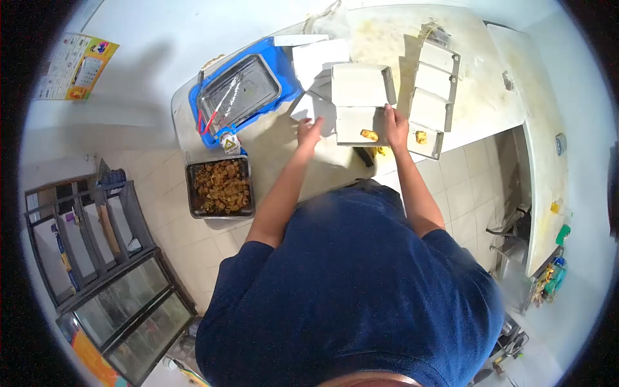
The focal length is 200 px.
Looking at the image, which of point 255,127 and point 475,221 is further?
point 475,221

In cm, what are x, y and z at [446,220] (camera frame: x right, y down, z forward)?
(106.4, 23.3, 142.6)

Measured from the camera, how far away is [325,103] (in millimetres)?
641

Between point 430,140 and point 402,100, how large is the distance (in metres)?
0.19

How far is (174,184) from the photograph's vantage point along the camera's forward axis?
4.590ft

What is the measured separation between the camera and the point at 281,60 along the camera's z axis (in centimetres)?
62.3

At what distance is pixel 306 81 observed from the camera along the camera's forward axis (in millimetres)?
564

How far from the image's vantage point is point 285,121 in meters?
0.71

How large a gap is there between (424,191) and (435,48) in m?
0.61

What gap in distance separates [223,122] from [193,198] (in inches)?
14.11

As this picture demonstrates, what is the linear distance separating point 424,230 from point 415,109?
453mm

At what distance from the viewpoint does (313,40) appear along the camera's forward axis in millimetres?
546

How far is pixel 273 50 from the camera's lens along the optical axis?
0.61 metres

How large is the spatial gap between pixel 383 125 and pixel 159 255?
2427mm

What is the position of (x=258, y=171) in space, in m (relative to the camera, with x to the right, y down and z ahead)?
(-0.247, -0.085, 0.751)

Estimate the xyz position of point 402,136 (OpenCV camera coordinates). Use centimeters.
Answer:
(22.3, -15.4, 49.3)

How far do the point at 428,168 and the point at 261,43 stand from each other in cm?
141.4

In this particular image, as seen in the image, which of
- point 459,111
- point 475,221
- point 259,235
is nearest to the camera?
point 259,235

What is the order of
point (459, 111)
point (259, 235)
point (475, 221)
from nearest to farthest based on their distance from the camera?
point (259, 235), point (459, 111), point (475, 221)

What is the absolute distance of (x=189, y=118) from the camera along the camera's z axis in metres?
0.70

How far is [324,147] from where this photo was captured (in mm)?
744

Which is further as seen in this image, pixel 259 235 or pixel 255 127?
pixel 255 127

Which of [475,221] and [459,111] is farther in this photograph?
[475,221]
